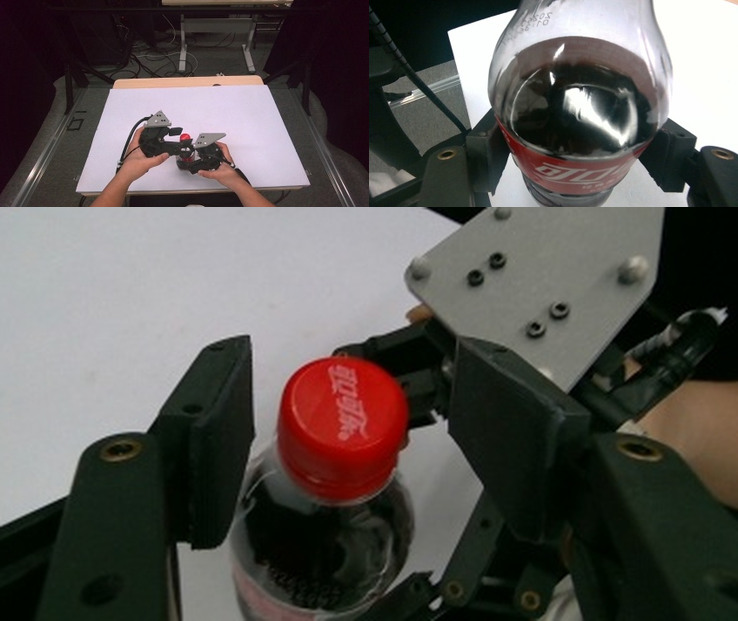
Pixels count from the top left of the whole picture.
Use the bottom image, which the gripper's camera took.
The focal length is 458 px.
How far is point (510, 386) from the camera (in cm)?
7.9
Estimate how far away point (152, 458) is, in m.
0.071
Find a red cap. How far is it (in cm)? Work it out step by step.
Location: (341, 422)
Opposite edges: (342, 357), (342, 504)
Size in the image = 504 - 357 = 147 px
Physical size ≈ 3.7 cm
Distance = focal length * physical size / size in the image = 458 * 3.7 / 147 = 11.5 cm
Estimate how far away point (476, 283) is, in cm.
11.7
